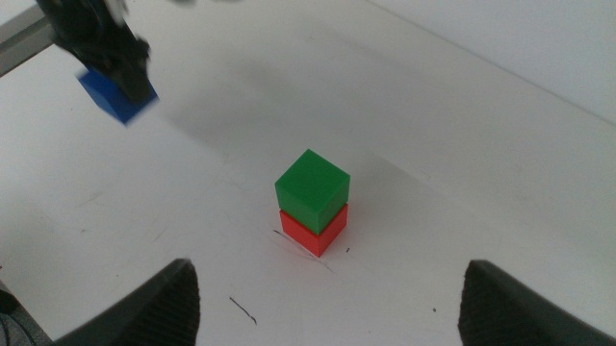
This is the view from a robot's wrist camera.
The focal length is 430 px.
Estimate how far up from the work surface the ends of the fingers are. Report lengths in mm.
335
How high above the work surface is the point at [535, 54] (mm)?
38
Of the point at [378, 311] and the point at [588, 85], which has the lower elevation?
point at [378, 311]
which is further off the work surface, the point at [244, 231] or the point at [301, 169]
point at [301, 169]
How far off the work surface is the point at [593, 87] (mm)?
31
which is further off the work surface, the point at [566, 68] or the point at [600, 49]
point at [600, 49]
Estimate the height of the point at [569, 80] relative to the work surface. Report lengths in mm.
25
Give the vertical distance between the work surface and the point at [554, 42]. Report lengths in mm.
66
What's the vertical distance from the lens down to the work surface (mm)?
453
